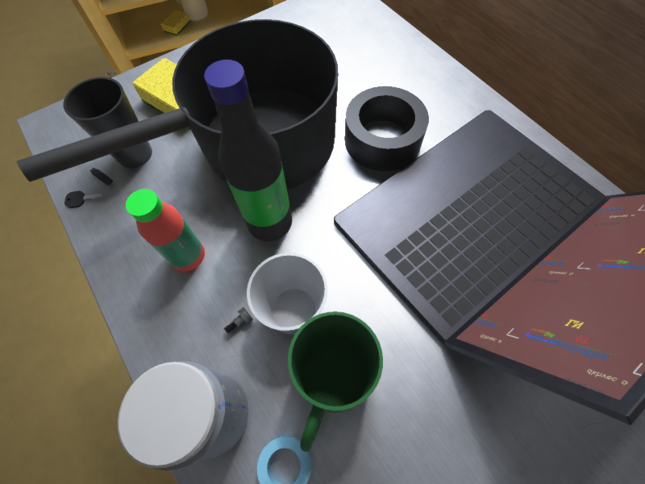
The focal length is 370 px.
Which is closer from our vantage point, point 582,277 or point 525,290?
point 582,277

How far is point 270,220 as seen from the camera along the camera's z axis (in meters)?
0.431

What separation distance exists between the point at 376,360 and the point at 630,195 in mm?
383

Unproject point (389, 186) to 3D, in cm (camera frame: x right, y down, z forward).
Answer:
(9.0, -7.4, 49.5)

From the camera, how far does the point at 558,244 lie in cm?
44.8

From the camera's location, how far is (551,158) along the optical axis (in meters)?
0.509

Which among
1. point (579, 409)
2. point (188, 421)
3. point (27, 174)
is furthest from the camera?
point (579, 409)

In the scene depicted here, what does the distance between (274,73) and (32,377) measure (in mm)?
1354

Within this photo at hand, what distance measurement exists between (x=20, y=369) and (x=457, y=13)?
5.432 ft

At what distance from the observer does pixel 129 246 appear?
18.82 inches

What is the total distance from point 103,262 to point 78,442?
3.457ft

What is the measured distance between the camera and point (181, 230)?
39.8cm

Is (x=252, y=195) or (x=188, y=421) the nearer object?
(x=188, y=421)

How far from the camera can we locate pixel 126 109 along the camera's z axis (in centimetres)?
46.0

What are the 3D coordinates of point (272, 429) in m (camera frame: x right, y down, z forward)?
(-0.051, 0.193, 0.383)

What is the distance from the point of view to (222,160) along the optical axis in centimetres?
35.2

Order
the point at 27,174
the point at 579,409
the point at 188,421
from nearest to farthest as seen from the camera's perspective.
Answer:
the point at 188,421 → the point at 27,174 → the point at 579,409

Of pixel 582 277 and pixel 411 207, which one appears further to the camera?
pixel 411 207

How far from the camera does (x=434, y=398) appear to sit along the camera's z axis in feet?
1.288

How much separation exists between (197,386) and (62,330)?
53.13 inches

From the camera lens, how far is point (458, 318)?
416mm

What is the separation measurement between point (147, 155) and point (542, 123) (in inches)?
26.08

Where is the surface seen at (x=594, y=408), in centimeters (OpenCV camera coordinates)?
(18.6, 11.4, 25.3)
